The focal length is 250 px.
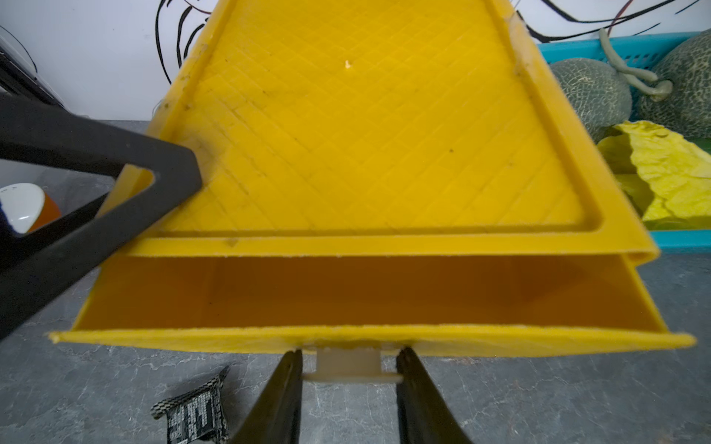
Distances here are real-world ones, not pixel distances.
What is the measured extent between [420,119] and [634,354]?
32.9 cm

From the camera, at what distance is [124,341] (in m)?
0.084

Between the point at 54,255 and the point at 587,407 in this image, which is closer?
the point at 54,255

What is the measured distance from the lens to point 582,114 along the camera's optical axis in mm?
255

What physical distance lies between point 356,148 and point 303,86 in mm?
49

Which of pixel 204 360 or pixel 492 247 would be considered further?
pixel 204 360

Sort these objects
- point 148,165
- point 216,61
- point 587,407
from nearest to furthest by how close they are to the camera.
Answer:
point 148,165 < point 216,61 < point 587,407

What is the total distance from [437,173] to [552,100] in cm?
5.7

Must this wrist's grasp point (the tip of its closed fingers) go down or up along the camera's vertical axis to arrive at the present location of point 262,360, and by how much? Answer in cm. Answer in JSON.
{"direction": "down", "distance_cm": 9.2}

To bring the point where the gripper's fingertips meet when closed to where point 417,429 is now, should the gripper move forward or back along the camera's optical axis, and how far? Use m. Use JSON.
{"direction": "back", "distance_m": 0.037}

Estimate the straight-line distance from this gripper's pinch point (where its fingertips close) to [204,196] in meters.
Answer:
0.082

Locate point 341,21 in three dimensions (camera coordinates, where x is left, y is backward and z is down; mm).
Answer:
(4, -149, -112)

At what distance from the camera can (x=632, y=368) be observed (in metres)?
0.239

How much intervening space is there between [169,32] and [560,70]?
52.7 cm

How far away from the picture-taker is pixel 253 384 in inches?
10.31

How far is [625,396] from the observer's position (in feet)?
0.752

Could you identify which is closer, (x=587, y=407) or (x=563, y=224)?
(x=563, y=224)

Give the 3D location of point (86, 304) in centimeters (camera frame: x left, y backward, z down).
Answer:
(9.2, -8.7, 2.7)

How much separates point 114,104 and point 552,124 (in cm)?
69.3

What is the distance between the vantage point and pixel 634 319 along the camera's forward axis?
0.074 m

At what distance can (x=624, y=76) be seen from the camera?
0.873 feet

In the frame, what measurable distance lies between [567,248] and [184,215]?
0.126m

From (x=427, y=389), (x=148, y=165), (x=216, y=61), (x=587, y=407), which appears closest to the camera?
(x=427, y=389)

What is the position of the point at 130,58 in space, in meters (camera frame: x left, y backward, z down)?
(0.364, -0.413, -0.254)

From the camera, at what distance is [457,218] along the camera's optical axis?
8.2cm

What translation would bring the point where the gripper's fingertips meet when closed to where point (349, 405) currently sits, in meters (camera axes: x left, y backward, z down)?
(0.000, -0.149, 0.119)

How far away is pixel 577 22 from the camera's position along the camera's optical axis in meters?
0.311
